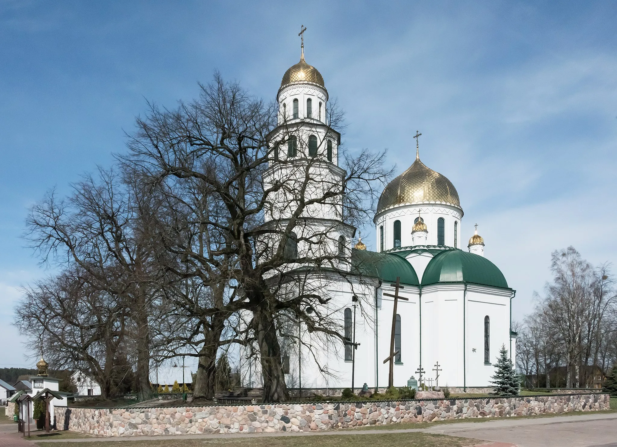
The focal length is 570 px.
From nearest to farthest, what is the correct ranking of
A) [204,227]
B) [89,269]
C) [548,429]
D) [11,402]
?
1. [548,429]
2. [204,227]
3. [89,269]
4. [11,402]

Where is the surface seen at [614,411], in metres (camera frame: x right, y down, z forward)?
(13.00, 7.97, 24.02)

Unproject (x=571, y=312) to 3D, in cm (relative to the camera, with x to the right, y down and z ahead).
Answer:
(1967, 664, 4238)

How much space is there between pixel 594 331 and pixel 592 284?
15.7 feet

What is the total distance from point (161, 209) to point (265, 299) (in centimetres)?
538

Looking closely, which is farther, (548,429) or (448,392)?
(448,392)

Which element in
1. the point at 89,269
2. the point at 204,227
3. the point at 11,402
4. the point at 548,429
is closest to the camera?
the point at 548,429

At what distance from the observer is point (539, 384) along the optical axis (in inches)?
2530

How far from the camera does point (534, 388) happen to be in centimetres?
4166

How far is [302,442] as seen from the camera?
45.1 feet

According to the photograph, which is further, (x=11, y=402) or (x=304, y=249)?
(x=11, y=402)

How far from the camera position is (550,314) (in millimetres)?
46000

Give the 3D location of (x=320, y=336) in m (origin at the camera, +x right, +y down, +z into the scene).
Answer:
(0.46, 4.51, 22.53)

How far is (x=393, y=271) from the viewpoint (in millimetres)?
34812

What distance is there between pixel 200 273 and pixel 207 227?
1914 mm

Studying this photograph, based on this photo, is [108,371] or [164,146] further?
[108,371]

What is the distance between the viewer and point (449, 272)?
34.5 m

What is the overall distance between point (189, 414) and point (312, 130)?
50.8 ft

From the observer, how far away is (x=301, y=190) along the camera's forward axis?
18297 mm

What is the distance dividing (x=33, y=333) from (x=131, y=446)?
17877mm

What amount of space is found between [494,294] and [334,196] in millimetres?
20316

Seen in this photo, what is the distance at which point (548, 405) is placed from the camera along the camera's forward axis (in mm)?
21641

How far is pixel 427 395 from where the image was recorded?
21.4 metres
